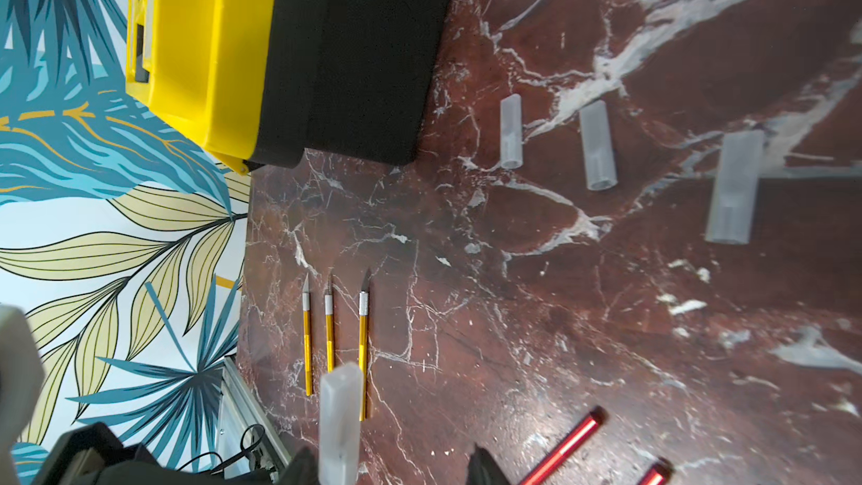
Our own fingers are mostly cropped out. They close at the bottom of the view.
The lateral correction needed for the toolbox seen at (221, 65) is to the left.
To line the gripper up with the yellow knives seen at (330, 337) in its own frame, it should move 0.065 m to the left and 0.149 m down.
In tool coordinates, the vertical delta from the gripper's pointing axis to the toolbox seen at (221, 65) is 0.092 m up.
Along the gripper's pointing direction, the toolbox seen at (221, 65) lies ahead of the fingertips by 0.137 m.
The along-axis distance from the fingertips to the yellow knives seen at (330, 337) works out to 0.248 m.
